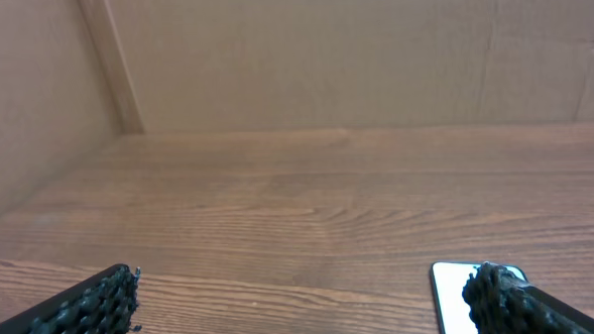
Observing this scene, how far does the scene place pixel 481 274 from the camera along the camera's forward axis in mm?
87

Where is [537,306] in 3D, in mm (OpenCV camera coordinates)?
(52, 30, 71)

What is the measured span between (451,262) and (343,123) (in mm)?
356

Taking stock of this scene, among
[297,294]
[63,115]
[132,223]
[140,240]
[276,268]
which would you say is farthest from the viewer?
[63,115]

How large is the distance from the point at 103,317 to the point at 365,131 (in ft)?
1.82

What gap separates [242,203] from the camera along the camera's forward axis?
1.441 ft

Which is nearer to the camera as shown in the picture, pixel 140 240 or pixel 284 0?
pixel 140 240

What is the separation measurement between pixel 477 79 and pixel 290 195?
368mm

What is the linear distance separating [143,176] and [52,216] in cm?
13.6

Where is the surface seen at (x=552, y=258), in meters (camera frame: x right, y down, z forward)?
(0.234, 0.084, 0.300)

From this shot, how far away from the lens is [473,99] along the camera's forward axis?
21.76 inches

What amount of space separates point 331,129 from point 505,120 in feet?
0.98

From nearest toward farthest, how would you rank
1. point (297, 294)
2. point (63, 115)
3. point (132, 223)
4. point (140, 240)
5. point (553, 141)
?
point (297, 294) < point (140, 240) < point (132, 223) < point (553, 141) < point (63, 115)

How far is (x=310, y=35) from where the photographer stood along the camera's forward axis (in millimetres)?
555

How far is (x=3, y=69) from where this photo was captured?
1.663ft

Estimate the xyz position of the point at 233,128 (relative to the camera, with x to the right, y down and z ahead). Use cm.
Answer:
(-12.9, -7.8, 66.7)

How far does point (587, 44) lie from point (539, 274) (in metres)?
0.41

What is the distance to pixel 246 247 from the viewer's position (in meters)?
0.36

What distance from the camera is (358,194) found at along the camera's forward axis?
1.393 feet

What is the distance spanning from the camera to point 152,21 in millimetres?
595

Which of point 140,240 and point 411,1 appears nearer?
point 140,240

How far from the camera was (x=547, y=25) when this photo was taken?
1.594 feet

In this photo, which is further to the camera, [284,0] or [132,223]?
[284,0]
